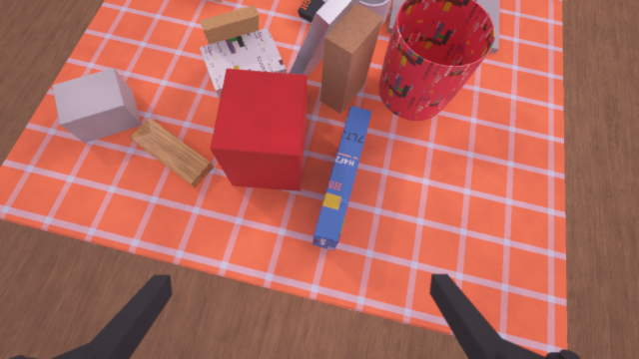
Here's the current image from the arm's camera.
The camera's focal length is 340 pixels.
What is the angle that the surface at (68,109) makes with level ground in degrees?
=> 0°.
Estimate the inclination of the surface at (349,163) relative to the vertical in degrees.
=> 90°.
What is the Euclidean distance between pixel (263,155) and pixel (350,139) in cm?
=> 10 cm.
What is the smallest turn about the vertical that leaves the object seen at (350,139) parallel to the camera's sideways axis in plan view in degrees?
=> 75°.
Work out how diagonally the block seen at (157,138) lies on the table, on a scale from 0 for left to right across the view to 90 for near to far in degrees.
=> 36°.
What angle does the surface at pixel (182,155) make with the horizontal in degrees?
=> 0°.
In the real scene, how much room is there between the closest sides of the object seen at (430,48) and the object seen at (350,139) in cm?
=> 5 cm.
